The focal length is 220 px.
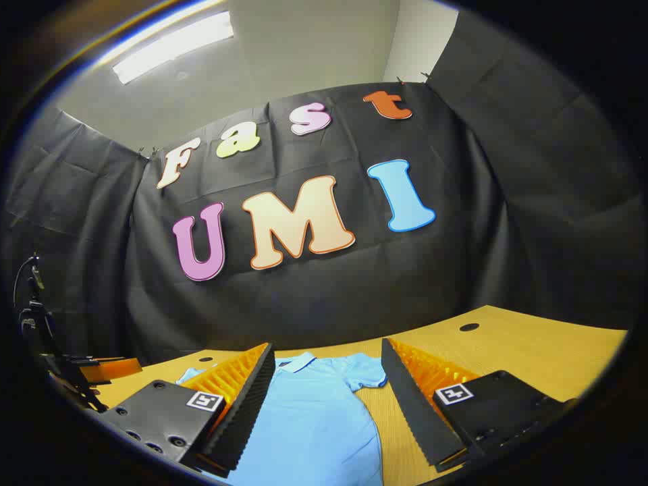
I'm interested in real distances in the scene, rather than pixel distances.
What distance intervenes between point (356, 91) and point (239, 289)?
1252 millimetres

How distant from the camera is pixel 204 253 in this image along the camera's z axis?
762 millimetres

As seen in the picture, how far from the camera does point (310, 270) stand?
71.5cm

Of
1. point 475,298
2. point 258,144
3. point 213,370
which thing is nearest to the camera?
point 213,370

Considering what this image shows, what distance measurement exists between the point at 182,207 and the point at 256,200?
1.279 ft

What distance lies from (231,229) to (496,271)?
40.28 inches

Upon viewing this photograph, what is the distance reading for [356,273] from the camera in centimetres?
68.7

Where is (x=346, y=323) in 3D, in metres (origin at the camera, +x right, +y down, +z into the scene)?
(0.076, 0.305, 0.673)

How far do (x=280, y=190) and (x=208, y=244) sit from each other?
0.374 m

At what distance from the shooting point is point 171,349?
70.2 cm

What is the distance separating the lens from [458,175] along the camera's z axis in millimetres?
693

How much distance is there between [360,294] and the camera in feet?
2.216

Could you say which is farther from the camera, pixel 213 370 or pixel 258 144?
pixel 258 144

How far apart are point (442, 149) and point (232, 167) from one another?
0.912 m

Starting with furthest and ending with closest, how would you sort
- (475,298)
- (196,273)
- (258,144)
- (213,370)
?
(258,144) → (196,273) → (475,298) → (213,370)

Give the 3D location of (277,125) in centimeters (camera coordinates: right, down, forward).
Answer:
(-22.8, -65.6, 89.4)

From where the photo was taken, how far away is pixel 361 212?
74.5 centimetres

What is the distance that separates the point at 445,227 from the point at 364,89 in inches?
37.98

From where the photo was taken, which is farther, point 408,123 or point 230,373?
point 408,123

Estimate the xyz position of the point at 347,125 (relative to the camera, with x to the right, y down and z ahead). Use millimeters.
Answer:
(109, -614, 851)

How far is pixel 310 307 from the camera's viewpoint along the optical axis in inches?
27.34

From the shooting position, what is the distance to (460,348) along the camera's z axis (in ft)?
1.197

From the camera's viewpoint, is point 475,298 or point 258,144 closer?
point 475,298
